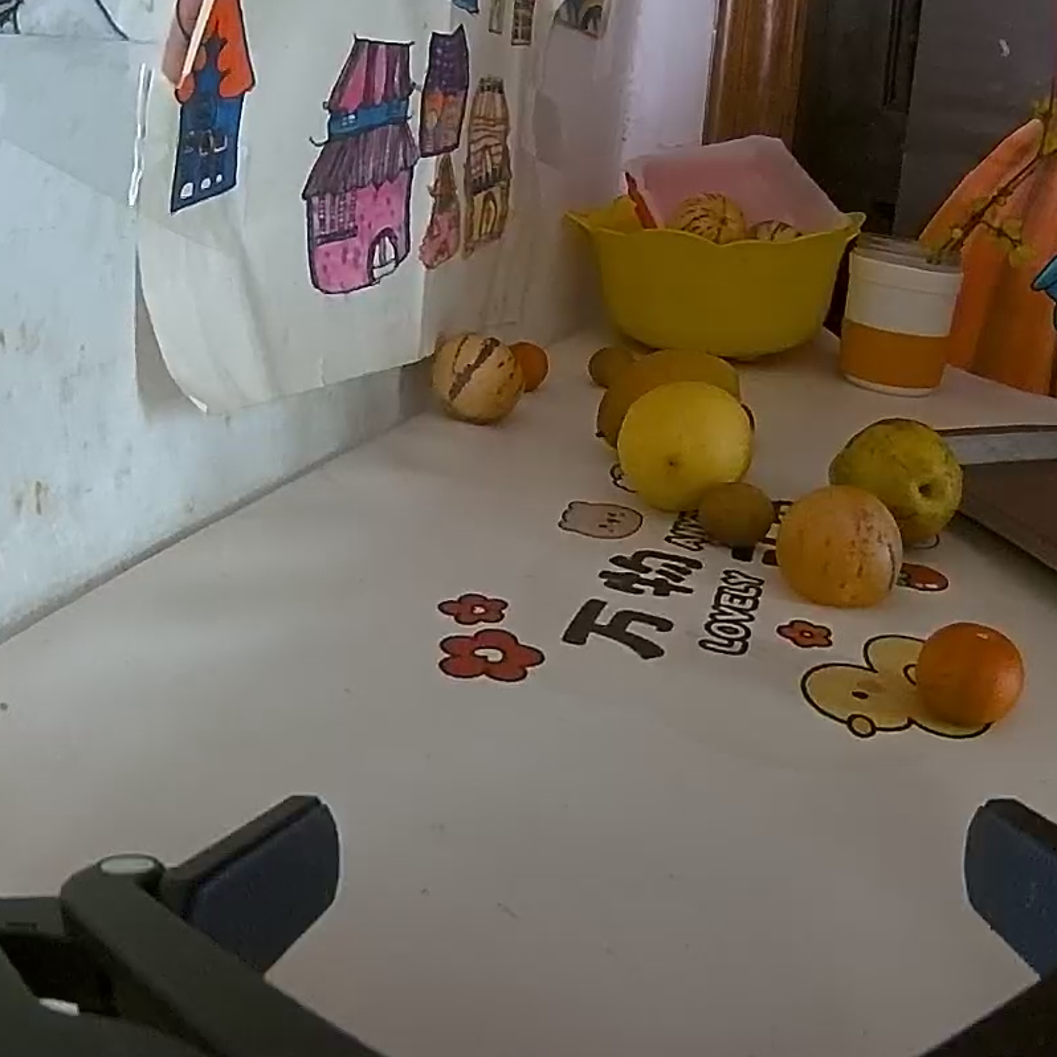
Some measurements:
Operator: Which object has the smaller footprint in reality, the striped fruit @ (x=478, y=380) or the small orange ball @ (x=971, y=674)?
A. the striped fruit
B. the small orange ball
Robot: B
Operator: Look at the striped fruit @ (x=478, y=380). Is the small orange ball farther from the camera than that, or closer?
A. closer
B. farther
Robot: A
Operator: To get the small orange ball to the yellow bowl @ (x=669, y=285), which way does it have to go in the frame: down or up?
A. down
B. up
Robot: B
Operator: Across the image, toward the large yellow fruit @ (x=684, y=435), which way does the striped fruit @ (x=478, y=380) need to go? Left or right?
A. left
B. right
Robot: B
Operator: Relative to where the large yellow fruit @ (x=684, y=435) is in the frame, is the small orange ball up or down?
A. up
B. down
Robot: B
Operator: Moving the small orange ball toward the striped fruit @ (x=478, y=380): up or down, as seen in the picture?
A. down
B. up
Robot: B
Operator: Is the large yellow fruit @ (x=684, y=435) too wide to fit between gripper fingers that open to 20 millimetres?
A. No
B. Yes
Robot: B
